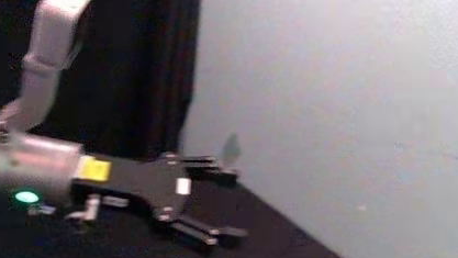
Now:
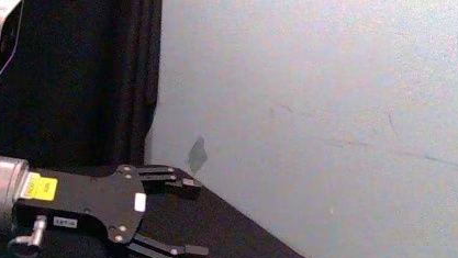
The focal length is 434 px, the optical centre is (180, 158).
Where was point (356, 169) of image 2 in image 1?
[386, 166]
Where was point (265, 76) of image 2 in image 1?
[299, 74]
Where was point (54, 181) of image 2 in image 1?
[106, 164]
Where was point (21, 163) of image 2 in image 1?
[78, 146]
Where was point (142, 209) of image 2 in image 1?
[184, 192]
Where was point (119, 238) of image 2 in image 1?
[163, 217]
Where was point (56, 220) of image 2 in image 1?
[106, 199]
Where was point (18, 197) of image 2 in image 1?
[74, 176]
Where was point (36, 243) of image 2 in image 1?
[90, 218]
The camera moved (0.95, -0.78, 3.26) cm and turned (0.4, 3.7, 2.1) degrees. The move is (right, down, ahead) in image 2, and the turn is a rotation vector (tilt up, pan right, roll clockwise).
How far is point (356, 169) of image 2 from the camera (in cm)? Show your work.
Match in image 1: (386, 166)
Lens distortion: small
Corrected for the turn = (386, 166) rotated by (-0.4, -3.7, -2.1) degrees = (353, 162)
Shift in y = 162 − 169 = -7 px, too small to triangulate
Depth by eye ≈ 50.3 cm
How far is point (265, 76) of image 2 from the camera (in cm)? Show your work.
Match in image 1: (299, 74)
Lens distortion: small
Corrected for the turn = (299, 74) rotated by (-0.4, -3.7, -2.1) degrees = (266, 75)
Shift in x = 266 − 265 = 1 px, too small to triangulate
Depth by eye ≈ 63.9 cm
